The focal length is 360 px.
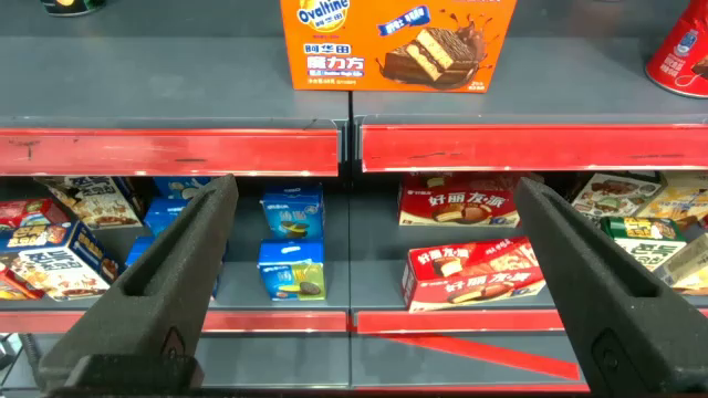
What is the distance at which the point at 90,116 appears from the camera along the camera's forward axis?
310 millimetres

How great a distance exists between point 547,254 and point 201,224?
9.8cm

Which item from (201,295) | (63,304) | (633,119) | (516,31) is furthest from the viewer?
(63,304)

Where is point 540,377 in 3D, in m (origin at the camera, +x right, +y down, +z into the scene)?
(0.447, 0.420, 0.835)

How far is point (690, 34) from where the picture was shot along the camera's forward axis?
0.297 m

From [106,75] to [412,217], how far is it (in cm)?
53.5

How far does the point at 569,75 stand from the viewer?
1.155ft

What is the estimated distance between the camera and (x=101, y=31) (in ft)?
1.314

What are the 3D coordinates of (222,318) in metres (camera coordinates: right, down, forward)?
(-0.226, 0.212, 0.631)

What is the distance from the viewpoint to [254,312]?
0.624 metres

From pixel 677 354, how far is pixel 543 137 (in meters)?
0.296

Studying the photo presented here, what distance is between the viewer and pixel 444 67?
0.326 m

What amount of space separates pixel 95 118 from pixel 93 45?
129 mm

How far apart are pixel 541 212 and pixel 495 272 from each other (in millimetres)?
499

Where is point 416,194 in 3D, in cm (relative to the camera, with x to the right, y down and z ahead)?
(12.0, -0.9, 65.7)

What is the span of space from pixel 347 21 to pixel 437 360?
2.652 feet

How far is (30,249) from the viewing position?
51.3cm

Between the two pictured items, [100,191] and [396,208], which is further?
[396,208]

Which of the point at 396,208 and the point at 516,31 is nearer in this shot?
the point at 516,31

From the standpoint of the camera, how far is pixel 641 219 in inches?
21.79

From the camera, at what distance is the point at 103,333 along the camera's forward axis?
66 millimetres

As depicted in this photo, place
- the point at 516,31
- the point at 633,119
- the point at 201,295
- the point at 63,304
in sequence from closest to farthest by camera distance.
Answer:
the point at 201,295 → the point at 633,119 → the point at 516,31 → the point at 63,304

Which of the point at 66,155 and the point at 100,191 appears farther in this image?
the point at 100,191
